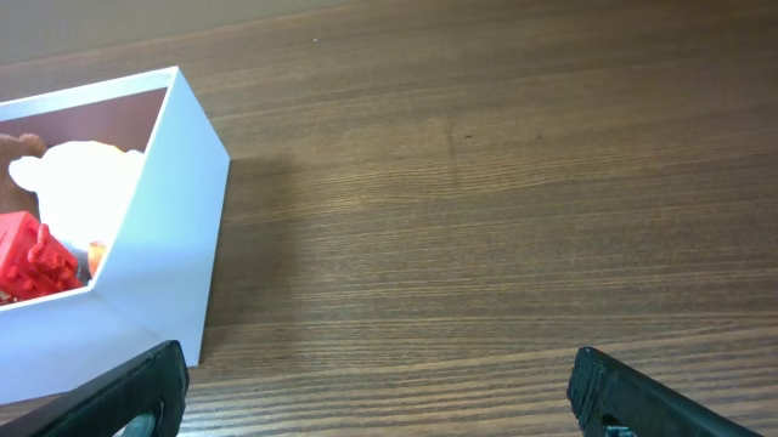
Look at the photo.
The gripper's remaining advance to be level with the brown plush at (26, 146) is 8 inches.
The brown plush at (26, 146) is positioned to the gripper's left.
